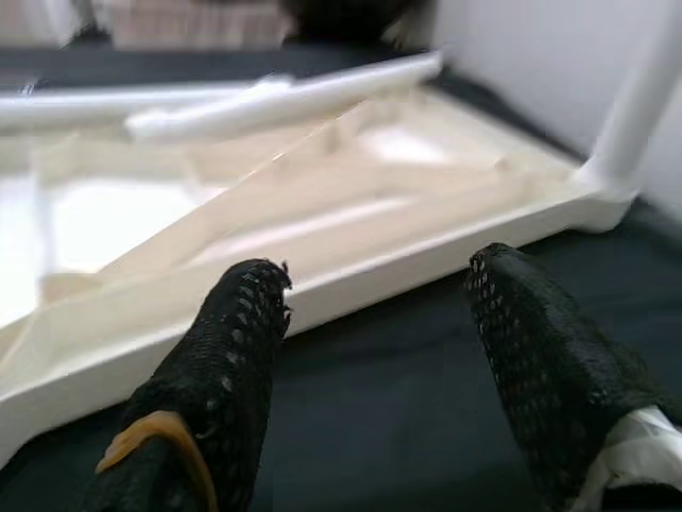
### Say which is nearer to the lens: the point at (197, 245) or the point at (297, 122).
the point at (197, 245)

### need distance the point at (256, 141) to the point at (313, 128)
6.1 cm

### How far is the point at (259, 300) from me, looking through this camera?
8.1 cm

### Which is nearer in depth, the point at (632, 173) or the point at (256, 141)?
the point at (632, 173)

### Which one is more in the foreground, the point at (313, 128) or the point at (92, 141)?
the point at (92, 141)

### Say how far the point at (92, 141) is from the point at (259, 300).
33.6 cm

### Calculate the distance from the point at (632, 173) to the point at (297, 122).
29.1 cm

